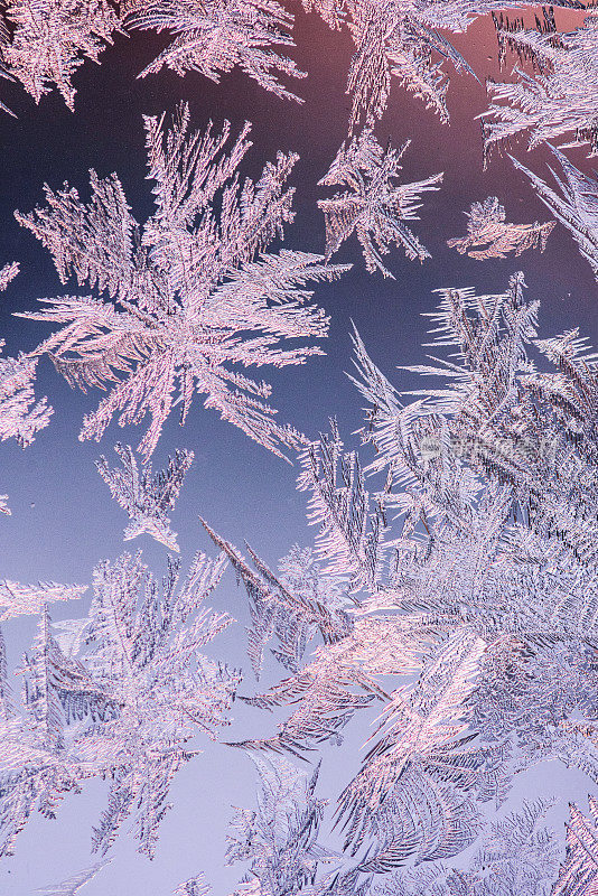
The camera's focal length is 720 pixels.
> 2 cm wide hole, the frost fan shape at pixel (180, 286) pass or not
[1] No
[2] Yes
1
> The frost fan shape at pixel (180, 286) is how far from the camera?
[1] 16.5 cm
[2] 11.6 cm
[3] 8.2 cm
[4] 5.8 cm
3
